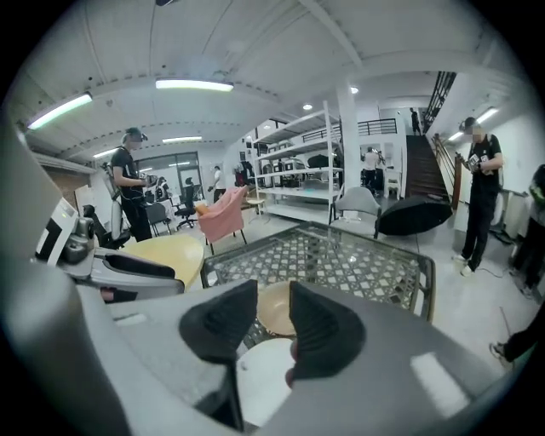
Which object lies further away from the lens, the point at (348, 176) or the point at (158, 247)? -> the point at (348, 176)
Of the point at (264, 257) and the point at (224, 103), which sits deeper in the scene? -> the point at (224, 103)
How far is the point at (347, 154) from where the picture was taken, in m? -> 1.80 m
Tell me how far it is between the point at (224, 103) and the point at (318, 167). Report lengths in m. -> 2.63 m
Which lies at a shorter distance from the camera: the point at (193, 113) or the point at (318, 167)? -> the point at (318, 167)
